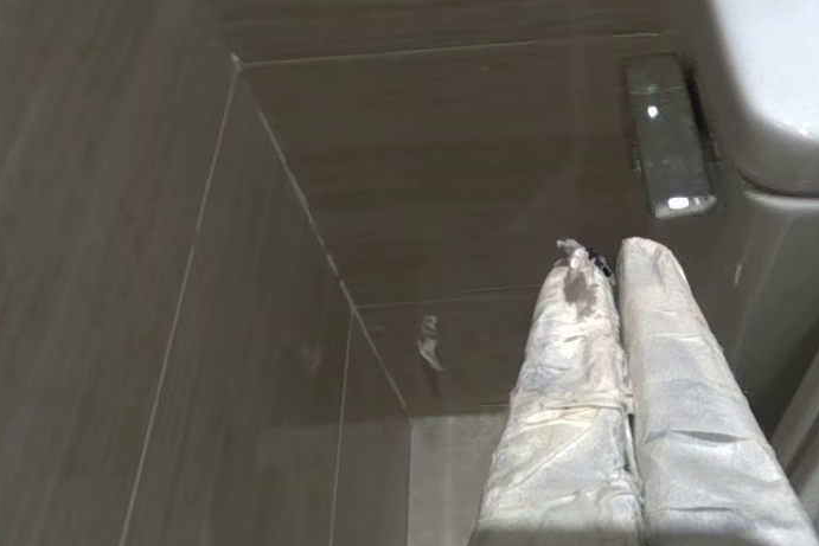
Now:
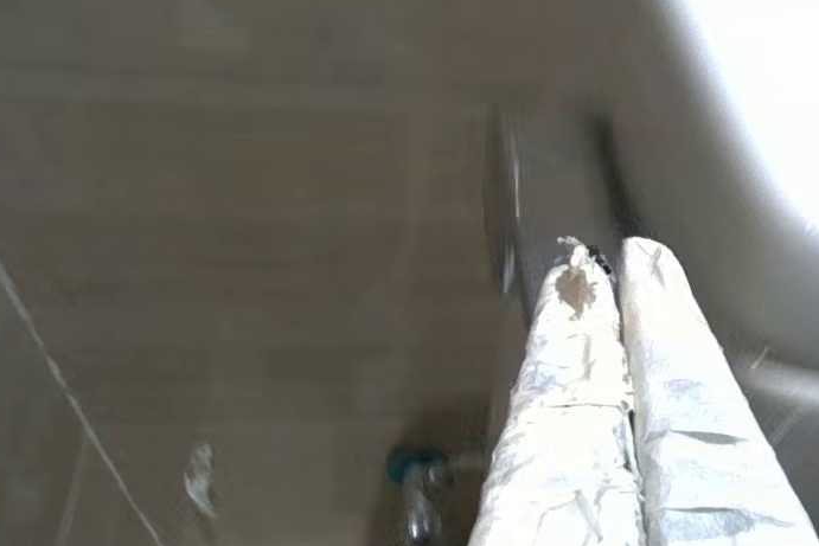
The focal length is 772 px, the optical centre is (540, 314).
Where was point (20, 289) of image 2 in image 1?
[309, 205]
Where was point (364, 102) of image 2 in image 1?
[534, 48]
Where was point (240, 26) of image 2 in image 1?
[448, 8]
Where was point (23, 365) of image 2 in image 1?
[311, 259]
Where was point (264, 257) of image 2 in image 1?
[469, 169]
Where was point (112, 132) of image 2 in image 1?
[367, 90]
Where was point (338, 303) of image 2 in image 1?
[523, 200]
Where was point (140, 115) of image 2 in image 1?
[385, 77]
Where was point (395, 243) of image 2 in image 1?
[563, 151]
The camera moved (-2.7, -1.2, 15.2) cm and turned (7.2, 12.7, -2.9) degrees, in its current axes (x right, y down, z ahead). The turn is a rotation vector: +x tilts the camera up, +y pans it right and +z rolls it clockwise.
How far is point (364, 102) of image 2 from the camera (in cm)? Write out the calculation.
Match in image 1: (534, 48)
Lens distortion: small
Corrected for the turn = (534, 48) rotated by (-7.2, -12.7, 2.9) degrees = (374, 144)
Shift in y = 144 − 102 = 42 px
Pixels from centre = 144 − 314 = -170 px
Depth = (focal length × move down − pixels from centre × move ahead) / shift = (772 × (-1.2) − (-170) × 15.2) / 42 = (-926.4 − (-2584)) / 42 = 1657.6 / 42 = 39.5 cm
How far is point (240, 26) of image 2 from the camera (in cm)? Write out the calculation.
Match in image 1: (448, 8)
Lens distortion: small
Corrected for the turn = (448, 8) rotated by (-7.2, -12.7, 2.9) degrees = (288, 95)
Shift in y = 95 − 26 = 69 px
Pixels from centre = 95 − 314 = -219 px
Depth = (focal length × move down − pixels from centre × move ahead) / shift = (772 × (-1.2) − (-219) × 15.2) / 69 = (-926.4 − (-3328.8)) / 69 = 2402.4 / 69 = 34.8 cm
